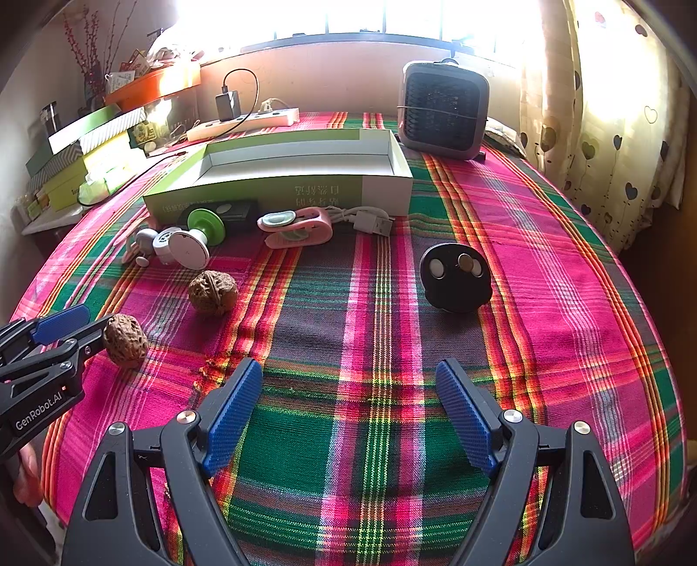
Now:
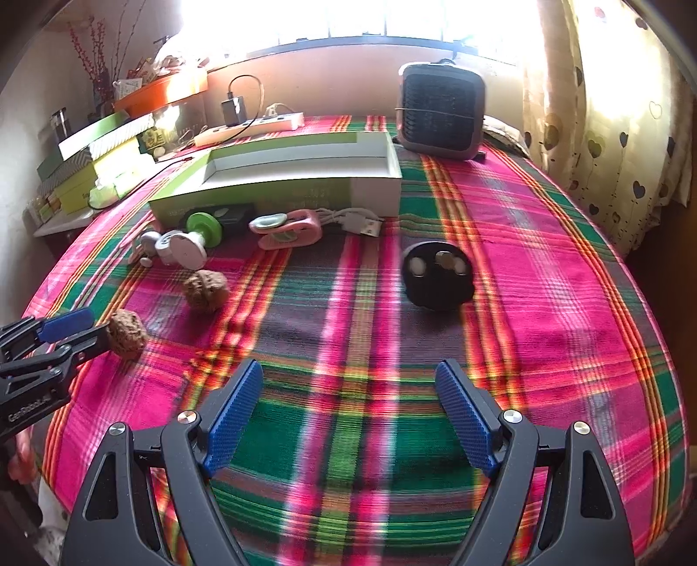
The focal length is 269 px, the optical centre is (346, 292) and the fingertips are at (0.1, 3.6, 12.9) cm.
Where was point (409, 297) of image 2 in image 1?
[428, 299]
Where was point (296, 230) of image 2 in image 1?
[307, 228]
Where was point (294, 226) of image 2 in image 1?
[305, 224]
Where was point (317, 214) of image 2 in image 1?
[326, 212]
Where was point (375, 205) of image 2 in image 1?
[386, 204]
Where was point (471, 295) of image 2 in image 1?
[489, 297]
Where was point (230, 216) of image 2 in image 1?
[233, 213]
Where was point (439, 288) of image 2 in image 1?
[458, 290]
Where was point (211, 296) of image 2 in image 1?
[220, 299]
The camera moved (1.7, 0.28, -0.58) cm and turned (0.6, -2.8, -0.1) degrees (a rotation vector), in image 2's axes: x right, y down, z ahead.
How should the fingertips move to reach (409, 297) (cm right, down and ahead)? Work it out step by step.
Same point in image 1: (428, 299)
Lens distortion: small
With the camera's turn undone = (428, 299) rotated by (-0.6, 2.8, 0.1) degrees = (443, 302)
Disparity in x = 443 - 409 = 34 px
Pixels from centre = 443 - 346 = 97 px
Depth = (focal length * move right - pixels from centre * move ahead) / disparity = (269 * 1.7 - 97 * (-0.58)) / 34 = (457.3 - (-56.26)) / 34 = 513.56 / 34 = 15.1 cm
Right of the camera = (x - centre x) * depth / focal length = (409 - 346) * 15.1 / 269 = 3.5 cm
Down from the camera = (y - centre y) * depth / focal length = (297 - 292) * 15.1 / 269 = 0.3 cm
From the fingertips = (right, down, depth) - fingertips = (3.5, 0.3, 15.1) - (0.1, 3.6, 12.9) = (3.4, -3.3, 2.2) cm
Would closing now pinch that exact spot? no
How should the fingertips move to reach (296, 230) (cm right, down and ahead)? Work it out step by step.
Same point in image 1: (307, 228)
Lens distortion: small
With the camera's turn undone = (307, 228) rotated by (-0.6, 2.8, 0.1) degrees = (321, 231)
Disparity in x = 321 - 296 = 25 px
Pixels from centre = 321 - 346 = -25 px
Depth = (focal length * move right - pixels from centre * move ahead) / disparity = (269 * 1.7 - (-25) * (-0.58)) / 25 = (457.3 - 14.5) / 25 = 442.8 / 25 = 17.7 cm
Right of the camera ~ -3.4 cm
Down from the camera ~ -4.2 cm
From the fingertips = (right, down, depth) - fingertips = (-3.4, -4.2, 17.7) - (0.1, 3.6, 12.9) = (-3.5, -7.8, 4.8) cm
Would closing now pinch that exact spot? no
